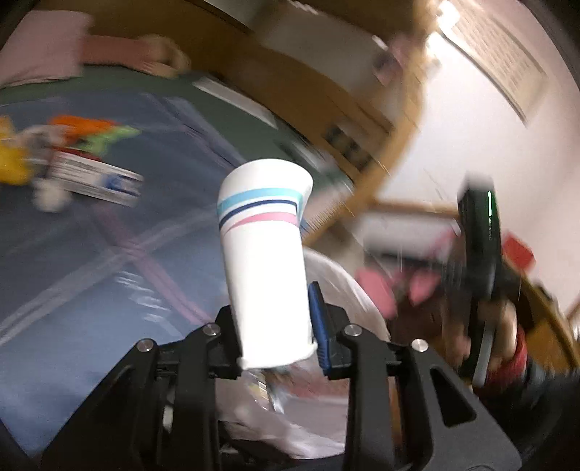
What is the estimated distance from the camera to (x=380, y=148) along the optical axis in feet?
3.988

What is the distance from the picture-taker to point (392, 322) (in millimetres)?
1206

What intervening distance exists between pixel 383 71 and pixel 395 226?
997mm

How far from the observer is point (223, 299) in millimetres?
296

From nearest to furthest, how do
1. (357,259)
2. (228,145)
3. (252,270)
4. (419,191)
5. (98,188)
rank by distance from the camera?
(252,270), (98,188), (228,145), (419,191), (357,259)

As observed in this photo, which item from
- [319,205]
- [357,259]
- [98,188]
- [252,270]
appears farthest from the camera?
[357,259]

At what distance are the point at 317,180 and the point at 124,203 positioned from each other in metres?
0.781

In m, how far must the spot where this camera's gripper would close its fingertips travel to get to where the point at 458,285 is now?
0.149

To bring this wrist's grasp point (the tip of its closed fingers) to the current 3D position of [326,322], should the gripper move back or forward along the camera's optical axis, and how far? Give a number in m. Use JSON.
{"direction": "back", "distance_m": 0.046}

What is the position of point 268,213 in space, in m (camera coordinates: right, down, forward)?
(-0.005, -0.008, 0.090)

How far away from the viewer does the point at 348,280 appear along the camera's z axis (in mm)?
364

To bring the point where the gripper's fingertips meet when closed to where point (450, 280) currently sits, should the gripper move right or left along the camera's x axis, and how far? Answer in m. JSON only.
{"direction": "right", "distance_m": 0.142}

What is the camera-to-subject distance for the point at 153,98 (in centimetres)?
57.9

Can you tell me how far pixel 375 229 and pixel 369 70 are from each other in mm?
1130

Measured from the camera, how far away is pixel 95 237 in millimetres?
220

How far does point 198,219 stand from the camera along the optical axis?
1.213 ft

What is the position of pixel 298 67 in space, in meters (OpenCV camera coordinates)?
(0.126, -1.181, 1.268)

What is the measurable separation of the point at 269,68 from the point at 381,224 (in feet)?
4.693

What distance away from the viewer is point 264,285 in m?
0.082

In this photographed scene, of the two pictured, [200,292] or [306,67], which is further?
[306,67]

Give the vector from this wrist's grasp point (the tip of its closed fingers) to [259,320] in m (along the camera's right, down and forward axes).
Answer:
(-0.008, -0.002, -0.052)

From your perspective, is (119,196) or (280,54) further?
(280,54)

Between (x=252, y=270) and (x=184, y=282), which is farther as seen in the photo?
(x=184, y=282)

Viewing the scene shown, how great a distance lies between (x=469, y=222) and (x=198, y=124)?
732mm

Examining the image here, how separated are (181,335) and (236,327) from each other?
194 millimetres

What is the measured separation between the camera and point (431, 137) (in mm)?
1065

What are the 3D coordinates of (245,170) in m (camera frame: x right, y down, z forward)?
(-0.017, -0.030, 0.103)
